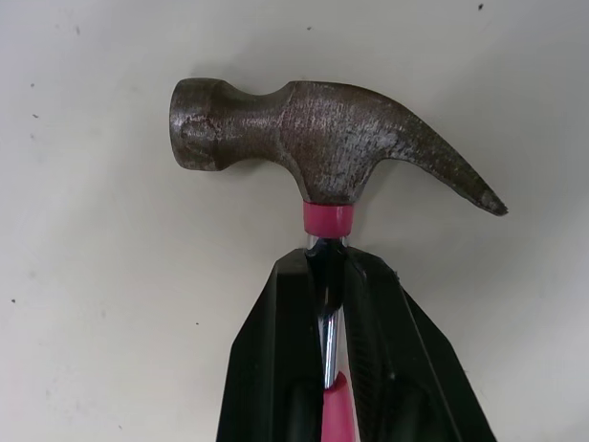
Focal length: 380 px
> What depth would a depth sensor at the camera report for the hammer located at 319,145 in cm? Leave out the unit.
8.1
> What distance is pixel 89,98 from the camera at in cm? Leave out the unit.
9.7
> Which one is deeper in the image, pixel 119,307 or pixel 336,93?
pixel 119,307
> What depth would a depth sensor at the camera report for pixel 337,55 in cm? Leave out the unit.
9.1
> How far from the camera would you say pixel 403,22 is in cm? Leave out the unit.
8.8
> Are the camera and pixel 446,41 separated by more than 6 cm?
yes
